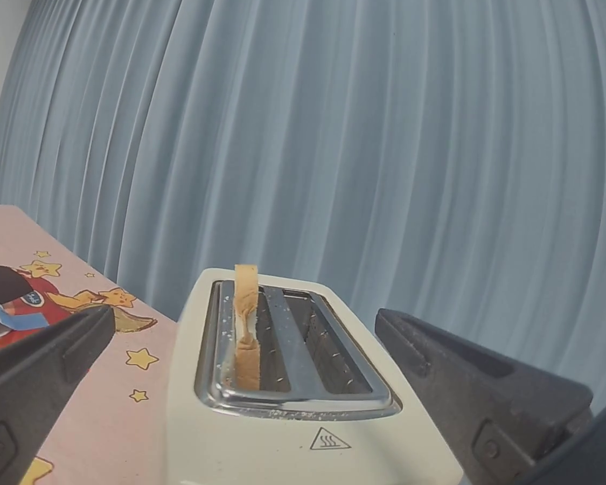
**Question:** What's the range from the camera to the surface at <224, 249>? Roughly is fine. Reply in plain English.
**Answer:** It's about 86 centimeters away.

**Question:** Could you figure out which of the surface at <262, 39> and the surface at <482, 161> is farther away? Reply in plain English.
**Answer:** The surface at <262, 39> is further.

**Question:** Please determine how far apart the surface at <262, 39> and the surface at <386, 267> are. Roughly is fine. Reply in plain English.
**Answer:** About 76 centimeters apart.

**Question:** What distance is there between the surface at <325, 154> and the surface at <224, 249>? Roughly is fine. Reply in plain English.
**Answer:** roughly 42 centimeters

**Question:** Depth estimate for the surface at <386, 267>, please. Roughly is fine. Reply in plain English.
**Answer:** 69 centimeters or so.

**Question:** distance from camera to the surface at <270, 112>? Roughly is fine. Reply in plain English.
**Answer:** I'd say 76 centimeters.

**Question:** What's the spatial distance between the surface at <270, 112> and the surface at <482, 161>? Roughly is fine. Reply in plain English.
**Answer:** Close to 58 centimeters.

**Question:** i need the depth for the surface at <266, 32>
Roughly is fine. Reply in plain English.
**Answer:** The camera is 72 centimeters from the surface at <266, 32>.

